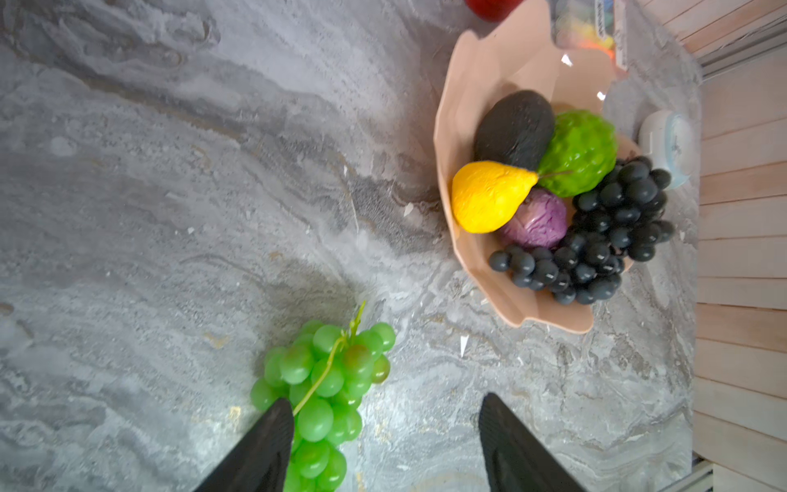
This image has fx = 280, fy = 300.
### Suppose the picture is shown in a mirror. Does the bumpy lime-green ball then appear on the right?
No

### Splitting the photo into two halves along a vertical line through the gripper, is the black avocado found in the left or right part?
Right

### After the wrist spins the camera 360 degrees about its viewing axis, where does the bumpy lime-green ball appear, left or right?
Right

